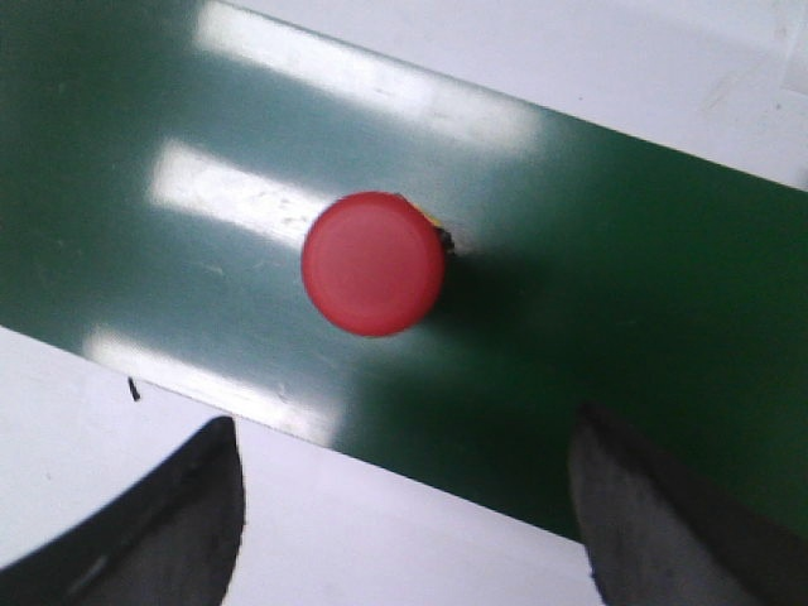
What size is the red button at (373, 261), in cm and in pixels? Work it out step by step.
Real size ~ 3.0 cm
Endpoints: (373, 192), (373, 335)
Size in the image = 335 - 192 = 143 px
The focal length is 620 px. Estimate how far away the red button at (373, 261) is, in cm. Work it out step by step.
Depth = focal length * real size / size in the image = 620 * 3.0 / 143 = 13.0 cm
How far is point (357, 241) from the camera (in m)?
0.13
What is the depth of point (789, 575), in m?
0.06
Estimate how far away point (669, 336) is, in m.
0.22
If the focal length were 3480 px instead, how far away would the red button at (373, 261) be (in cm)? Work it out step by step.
Depth = focal length * real size / size in the image = 3480 * 3.0 / 143 = 73.0 cm
